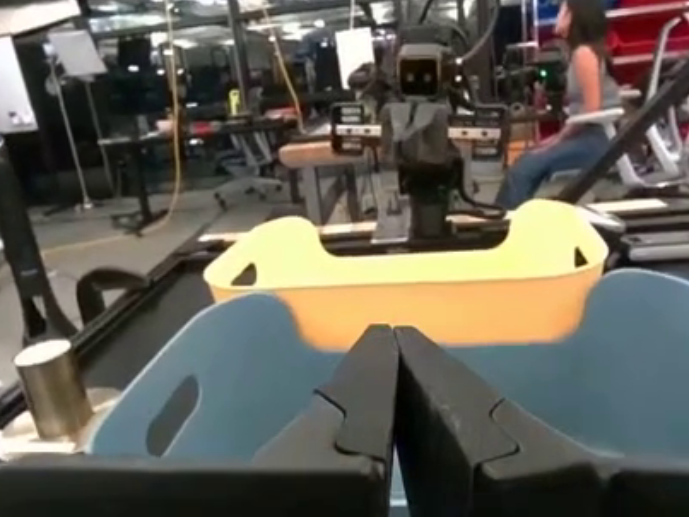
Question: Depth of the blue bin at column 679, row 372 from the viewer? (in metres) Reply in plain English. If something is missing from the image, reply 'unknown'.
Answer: Roughly 0.30 m from the viewpoint.

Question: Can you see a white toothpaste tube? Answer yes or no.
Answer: no

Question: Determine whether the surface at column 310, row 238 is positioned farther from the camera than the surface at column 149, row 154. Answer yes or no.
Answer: no

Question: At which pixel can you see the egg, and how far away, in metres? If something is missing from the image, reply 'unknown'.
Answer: unknown

